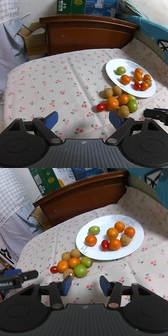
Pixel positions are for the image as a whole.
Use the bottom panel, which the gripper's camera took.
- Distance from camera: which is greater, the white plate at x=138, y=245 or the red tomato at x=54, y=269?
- the red tomato
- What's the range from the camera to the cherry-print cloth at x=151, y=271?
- 162 mm
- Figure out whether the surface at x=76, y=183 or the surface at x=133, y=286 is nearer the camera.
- the surface at x=133, y=286
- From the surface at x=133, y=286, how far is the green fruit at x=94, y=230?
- 232 mm
